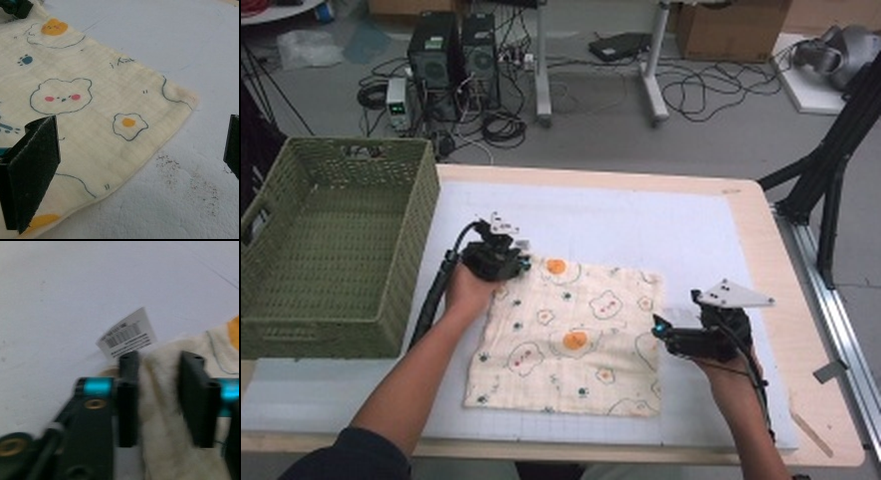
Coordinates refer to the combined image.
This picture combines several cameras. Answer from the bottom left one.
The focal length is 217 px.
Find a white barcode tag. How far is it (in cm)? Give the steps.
Pixel: (126, 334)
Opposite edges: (118, 321), (131, 351)
Size in the image = √((131 - 118)² + (351 - 321)²) = 33 px
Actual size ≈ 1.4 cm
Depth = focal length × actual size / size in the image = 217 × 1.4 / 33 = 9.2 cm
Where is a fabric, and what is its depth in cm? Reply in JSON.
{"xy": [161, 390], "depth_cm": 9.5}
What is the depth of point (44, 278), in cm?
15.4
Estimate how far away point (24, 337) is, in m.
0.130
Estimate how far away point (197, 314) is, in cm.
13.8
